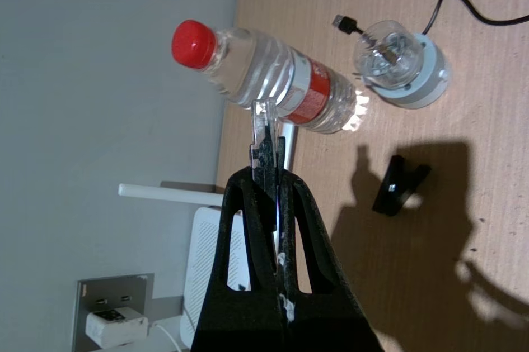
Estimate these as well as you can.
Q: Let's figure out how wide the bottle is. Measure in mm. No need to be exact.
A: 58
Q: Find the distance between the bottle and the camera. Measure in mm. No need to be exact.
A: 301
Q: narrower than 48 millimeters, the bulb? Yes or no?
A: No.
